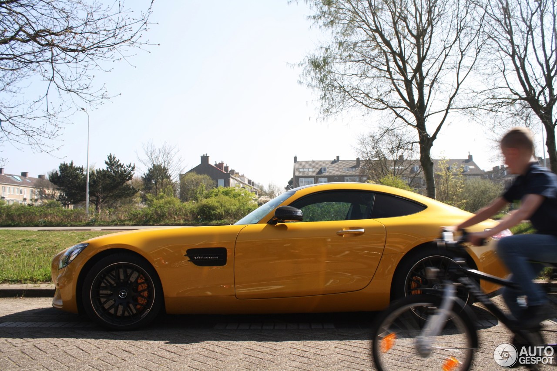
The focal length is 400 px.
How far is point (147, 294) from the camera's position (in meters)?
3.71

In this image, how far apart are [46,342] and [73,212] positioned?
86.8 ft

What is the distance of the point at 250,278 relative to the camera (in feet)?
11.9

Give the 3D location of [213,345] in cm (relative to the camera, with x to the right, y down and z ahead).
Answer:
(-54, 132, 331)

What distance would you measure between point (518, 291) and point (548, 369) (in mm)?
639

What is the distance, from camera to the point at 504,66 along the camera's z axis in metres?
17.2

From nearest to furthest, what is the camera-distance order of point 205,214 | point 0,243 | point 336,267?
point 336,267 < point 0,243 < point 205,214

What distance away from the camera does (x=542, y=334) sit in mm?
2236

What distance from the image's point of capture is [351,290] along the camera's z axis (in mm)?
3668

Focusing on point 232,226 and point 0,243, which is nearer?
point 232,226

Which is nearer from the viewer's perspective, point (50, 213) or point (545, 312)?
point (545, 312)

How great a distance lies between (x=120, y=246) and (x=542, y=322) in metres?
3.32

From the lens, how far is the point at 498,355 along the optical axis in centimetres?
279

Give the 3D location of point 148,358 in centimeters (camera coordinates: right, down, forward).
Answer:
(-98, 129, 301)

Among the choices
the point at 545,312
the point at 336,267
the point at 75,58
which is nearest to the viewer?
the point at 545,312

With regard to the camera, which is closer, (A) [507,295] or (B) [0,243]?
(A) [507,295]

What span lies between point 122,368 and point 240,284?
1.18 m

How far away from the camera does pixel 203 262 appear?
368 centimetres

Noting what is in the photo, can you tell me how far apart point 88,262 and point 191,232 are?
100cm

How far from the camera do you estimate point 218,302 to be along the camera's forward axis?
367cm

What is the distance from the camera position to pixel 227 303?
3666 mm

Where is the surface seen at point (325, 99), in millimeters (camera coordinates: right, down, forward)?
(2274, -4128, 19359)

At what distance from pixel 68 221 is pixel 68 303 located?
2564cm
